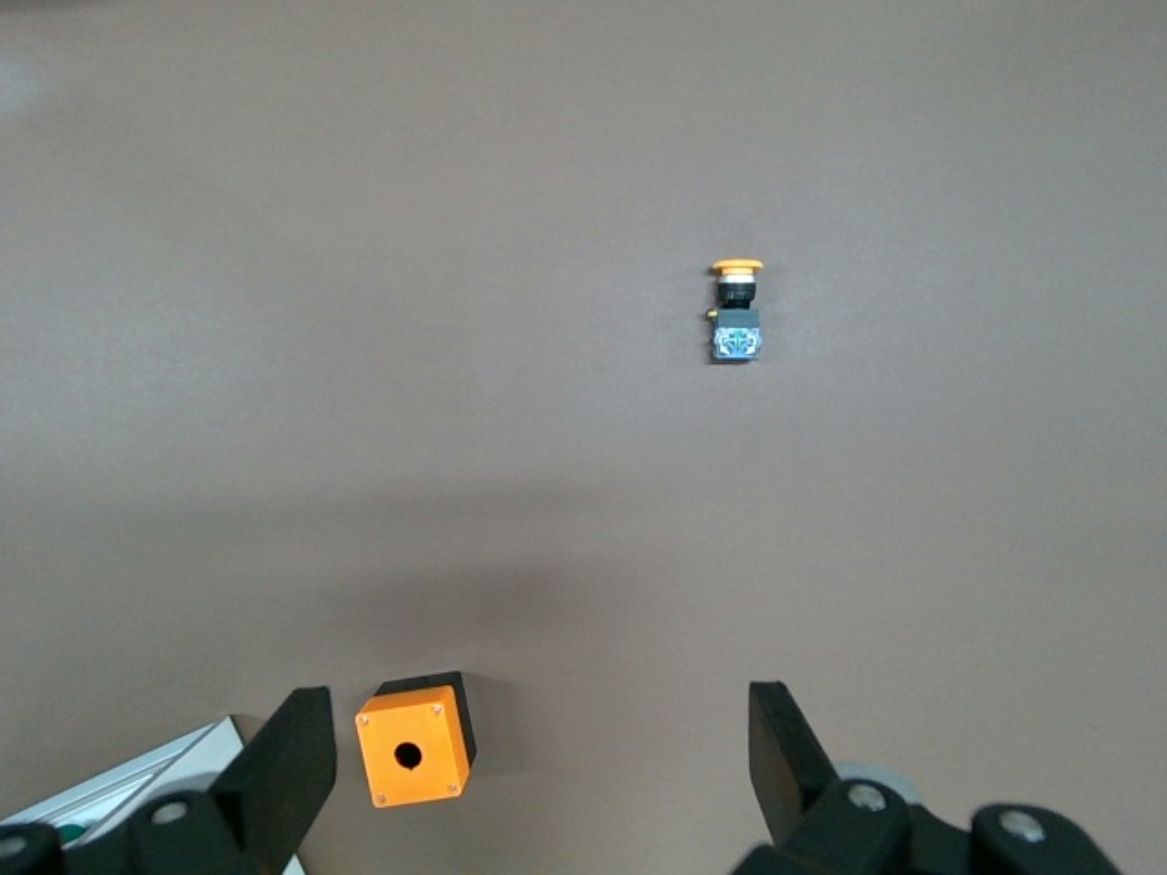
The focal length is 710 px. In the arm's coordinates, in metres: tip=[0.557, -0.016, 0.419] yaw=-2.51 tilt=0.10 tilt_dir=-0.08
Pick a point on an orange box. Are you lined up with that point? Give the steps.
Orange box: at (414, 733)
Where the gripper would land: (608, 486)
Offset right in the image ≈ -0.150 m
Offset up in the image ≈ -0.185 m
Image right, in the arm's axes = (cos(yaw), sin(yaw)) = (cos(-2.51), sin(-2.51)) = (-0.807, -0.590)
Image up, in the arm's axes = (-sin(yaw), cos(yaw)) = (0.590, -0.807)
Move = offset right * image right + offset up * image up = -0.150 * (-0.807, -0.590) + (-0.185) * (0.590, -0.807) = (0.012, 0.238) m
New position = tip + move = (0.557, -0.016) + (0.012, 0.238) = (0.569, 0.222) m
Distance to move = sqrt(0.012^2 + 0.238^2) = 0.238 m
Lined up (within 0.02 m)? 0.238 >= 0.02, so no
